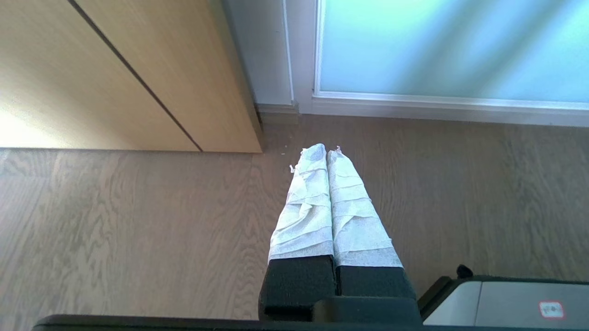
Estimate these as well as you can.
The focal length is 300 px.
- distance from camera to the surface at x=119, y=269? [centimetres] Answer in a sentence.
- In camera coordinates, the surface at x=119, y=269 has a depth of 66.1 centimetres.
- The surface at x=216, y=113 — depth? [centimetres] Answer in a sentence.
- The distance between the lens and the surface at x=216, y=113 is 55.8 centimetres.
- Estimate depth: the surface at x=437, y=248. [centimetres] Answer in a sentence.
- Along the camera's viewing axis, the surface at x=437, y=248 is 67.8 centimetres out.
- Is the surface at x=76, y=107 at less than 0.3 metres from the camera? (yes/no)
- No
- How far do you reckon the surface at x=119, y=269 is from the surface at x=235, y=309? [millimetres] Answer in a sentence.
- The surface at x=119, y=269 and the surface at x=235, y=309 are 276 millimetres apart.
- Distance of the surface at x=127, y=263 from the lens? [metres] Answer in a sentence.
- From the viewpoint of this photo, the surface at x=127, y=263 is 0.665 metres away.
